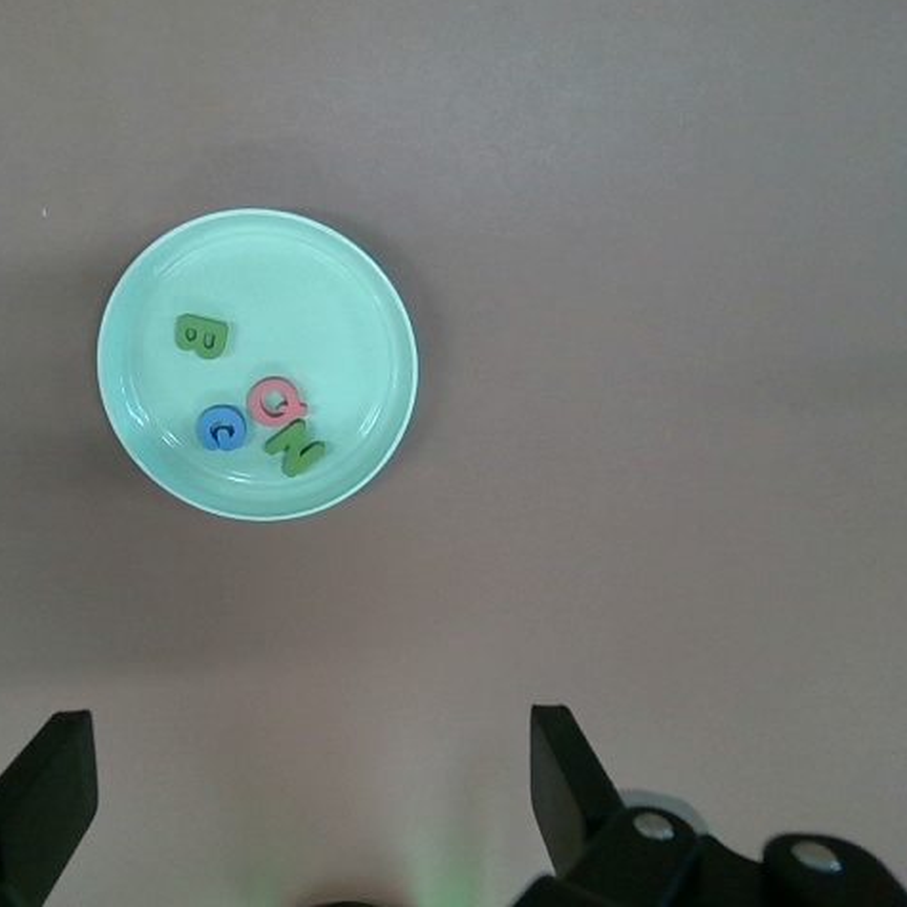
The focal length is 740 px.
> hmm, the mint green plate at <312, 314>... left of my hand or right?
With the gripper as reference, the mint green plate at <312, 314> sits to the left.
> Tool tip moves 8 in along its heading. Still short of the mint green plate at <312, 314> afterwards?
Yes.
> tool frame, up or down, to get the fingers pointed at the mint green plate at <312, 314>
In gripper coordinates, the vertical direction toward the mint green plate at <312, 314> is up.
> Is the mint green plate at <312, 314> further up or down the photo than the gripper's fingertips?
The mint green plate at <312, 314> is further up in the photo.
